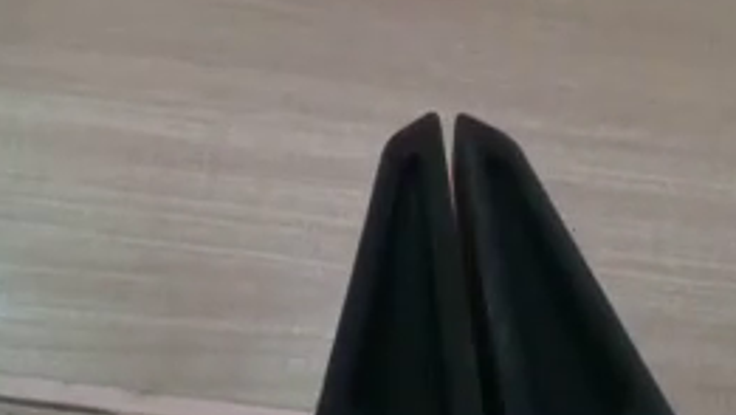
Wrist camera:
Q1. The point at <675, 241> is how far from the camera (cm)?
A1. By my estimate, the point at <675, 241> is 41.4 centimetres from the camera.

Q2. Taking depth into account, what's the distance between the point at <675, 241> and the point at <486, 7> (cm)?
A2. Measured in 3D, the distance from the point at <675, 241> to the point at <486, 7> is 15.4 centimetres.

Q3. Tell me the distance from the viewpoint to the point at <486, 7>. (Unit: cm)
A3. From the lens, the point at <486, 7> is about 47.5 centimetres away.

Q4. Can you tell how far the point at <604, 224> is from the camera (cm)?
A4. The camera is separated from the point at <604, 224> by 41.6 centimetres.

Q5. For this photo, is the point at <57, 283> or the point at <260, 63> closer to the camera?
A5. Looking at the point at <57, 283> and the point at <260, 63>, the camera sits closer to the point at <57, 283>.

